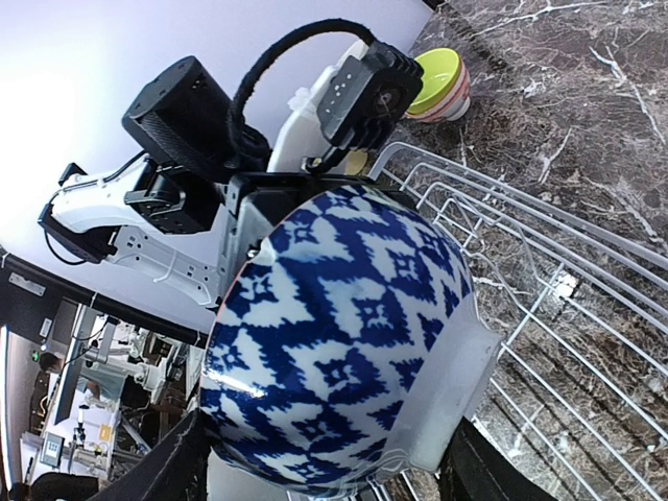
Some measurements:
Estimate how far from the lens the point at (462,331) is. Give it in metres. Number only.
0.09

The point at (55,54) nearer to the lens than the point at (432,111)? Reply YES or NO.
NO

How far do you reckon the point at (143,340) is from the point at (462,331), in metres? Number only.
1.42

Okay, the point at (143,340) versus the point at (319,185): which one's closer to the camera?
point at (319,185)

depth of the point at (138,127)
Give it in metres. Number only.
0.20

